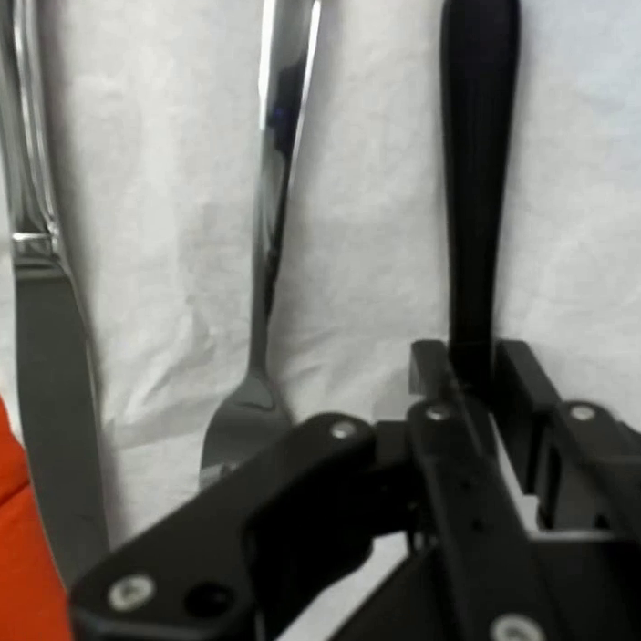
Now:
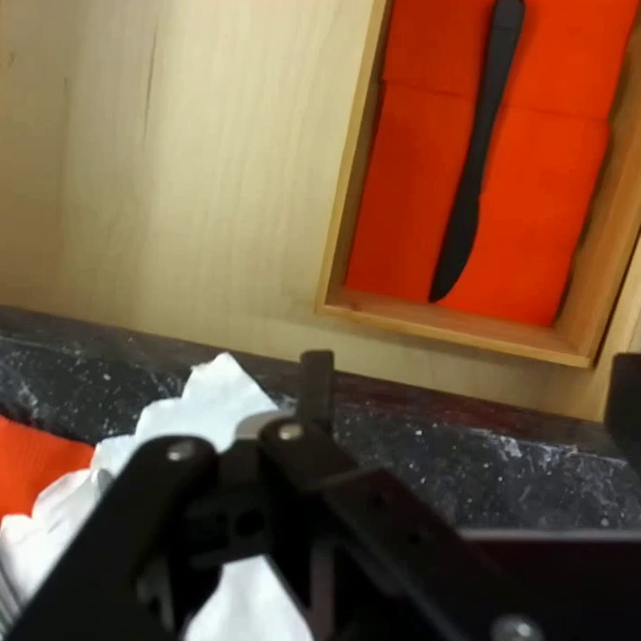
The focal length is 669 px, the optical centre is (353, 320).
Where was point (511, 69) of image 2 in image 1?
out of view
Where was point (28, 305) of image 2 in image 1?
out of view
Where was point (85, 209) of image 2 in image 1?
out of view
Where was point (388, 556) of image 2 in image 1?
on the gripper
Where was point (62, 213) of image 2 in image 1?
out of view
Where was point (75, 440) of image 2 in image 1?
out of view
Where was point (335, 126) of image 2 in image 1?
out of view
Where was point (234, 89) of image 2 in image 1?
out of view
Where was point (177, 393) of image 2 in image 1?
out of view
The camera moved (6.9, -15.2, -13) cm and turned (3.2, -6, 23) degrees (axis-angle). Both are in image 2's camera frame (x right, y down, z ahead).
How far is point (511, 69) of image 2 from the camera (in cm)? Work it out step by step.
Match in image 1: out of view, so can't triangulate
Depth by eye ≈ 36.2 cm
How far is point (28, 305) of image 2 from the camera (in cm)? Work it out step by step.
Match in image 1: out of view, so can't triangulate
Depth by eye ≈ 41.2 cm
